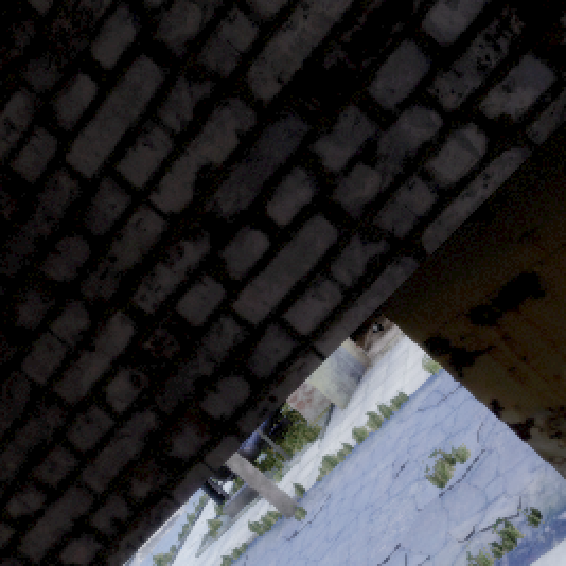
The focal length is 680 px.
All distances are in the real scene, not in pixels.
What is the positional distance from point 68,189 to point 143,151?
1.74 feet

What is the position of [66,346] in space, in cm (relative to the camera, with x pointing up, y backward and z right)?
(-40, -442, -134)

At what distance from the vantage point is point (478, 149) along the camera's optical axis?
3.47 m

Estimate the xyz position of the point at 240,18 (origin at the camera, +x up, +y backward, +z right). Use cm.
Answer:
(138, -357, -21)

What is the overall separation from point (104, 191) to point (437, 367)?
14.4 m

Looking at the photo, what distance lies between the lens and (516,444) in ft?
35.9

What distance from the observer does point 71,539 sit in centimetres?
488

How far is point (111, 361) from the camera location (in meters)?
4.37

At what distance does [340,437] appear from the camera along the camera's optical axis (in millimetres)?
20550

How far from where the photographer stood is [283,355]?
408cm

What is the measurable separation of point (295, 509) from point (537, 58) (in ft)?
56.3

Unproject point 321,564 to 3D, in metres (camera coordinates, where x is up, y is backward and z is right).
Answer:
(-5.97, -14.30, 0.86)

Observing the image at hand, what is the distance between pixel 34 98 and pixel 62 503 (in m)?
2.69

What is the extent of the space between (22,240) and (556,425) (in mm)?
4195

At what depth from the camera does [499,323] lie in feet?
16.5

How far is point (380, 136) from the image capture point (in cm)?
358

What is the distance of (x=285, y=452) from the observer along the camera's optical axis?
23822mm
